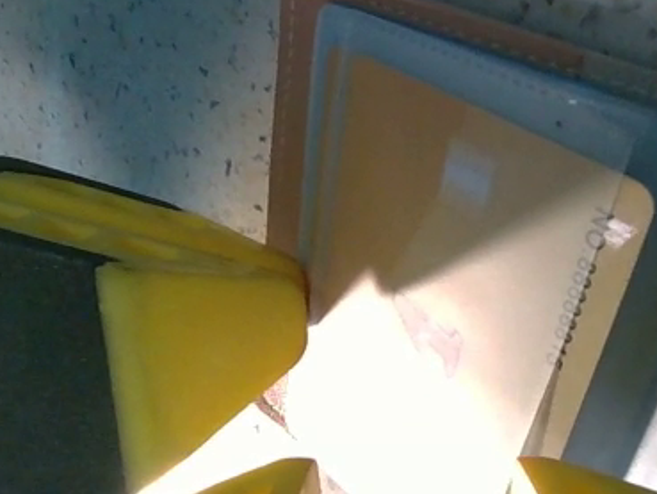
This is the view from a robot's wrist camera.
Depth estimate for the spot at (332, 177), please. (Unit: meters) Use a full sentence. The depth of the spot at (332, 177) is 0.129m.
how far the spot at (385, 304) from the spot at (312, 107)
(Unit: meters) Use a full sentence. The distance of the spot at (385, 304) from the spot at (312, 107) is about 0.038m.
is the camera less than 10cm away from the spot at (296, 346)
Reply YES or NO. NO.
